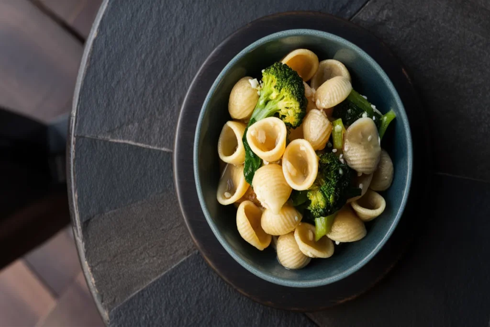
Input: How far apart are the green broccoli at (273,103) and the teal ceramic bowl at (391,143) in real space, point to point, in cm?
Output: Straight line: 8.7 centimeters.
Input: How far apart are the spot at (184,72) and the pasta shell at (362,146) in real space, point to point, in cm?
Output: Straight line: 15.9 centimeters.
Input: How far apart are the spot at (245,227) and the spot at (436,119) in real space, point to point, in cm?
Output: Straight line: 17.0 centimeters.
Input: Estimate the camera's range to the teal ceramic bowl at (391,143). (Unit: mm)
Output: It's 416 millimeters away.
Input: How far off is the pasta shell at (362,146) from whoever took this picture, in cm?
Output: It's roughly 39.0 centimeters from the lens.
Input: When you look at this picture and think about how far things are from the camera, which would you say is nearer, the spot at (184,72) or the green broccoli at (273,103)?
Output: The green broccoli at (273,103), by the look of it.
